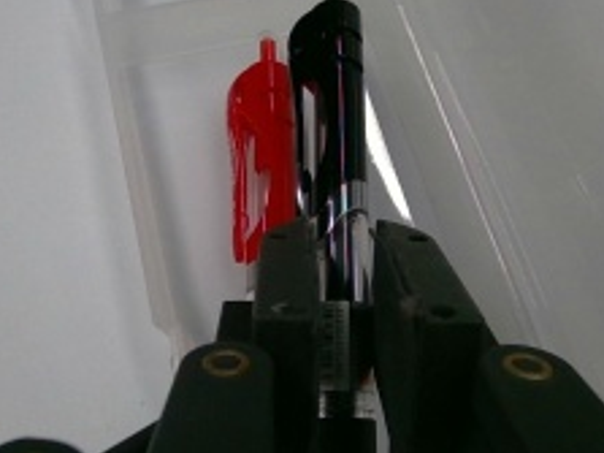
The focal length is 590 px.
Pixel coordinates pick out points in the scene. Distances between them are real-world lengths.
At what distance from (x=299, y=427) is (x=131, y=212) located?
0.270 feet

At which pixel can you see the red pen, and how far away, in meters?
[261,155], 0.123 meters

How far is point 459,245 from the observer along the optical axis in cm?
14.3

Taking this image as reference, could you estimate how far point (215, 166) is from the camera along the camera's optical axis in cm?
14.6

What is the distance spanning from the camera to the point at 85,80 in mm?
152

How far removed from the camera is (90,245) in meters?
0.14

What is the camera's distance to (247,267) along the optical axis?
13.2 centimetres

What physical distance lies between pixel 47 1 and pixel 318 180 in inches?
4.07

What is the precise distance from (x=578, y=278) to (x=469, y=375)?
85 mm

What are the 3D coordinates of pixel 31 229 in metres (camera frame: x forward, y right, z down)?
(0.137, -0.064, 0.001)

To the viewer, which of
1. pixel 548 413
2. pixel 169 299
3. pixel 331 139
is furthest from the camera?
pixel 169 299

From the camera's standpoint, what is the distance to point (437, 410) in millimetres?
73

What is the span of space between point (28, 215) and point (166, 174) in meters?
0.03

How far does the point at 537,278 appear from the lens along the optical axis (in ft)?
0.47

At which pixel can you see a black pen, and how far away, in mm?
(331, 131), 110 mm

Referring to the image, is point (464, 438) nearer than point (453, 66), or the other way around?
point (464, 438)

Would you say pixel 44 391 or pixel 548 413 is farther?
pixel 44 391

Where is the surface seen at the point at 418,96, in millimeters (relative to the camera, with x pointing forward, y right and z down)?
(157, 31, -34)

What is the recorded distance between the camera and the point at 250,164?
0.414 feet
